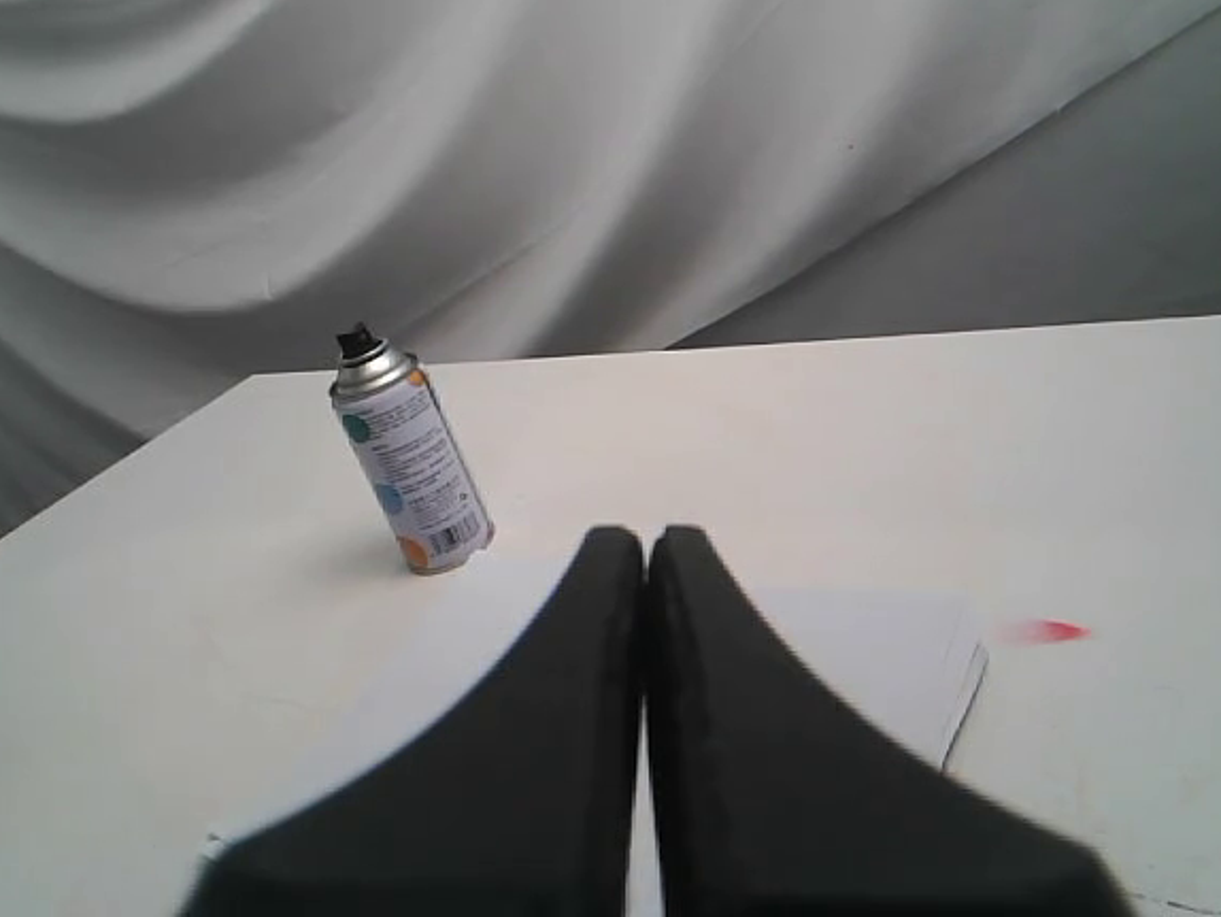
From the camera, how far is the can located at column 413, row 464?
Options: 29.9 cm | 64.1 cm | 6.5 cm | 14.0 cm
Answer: 64.1 cm
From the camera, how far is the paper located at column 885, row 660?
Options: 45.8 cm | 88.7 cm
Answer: 45.8 cm
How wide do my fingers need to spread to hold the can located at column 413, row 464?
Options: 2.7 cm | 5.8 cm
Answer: 5.8 cm
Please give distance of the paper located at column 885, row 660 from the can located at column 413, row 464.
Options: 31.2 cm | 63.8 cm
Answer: 31.2 cm
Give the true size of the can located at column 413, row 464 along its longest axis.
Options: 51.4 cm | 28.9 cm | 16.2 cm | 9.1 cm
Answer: 16.2 cm
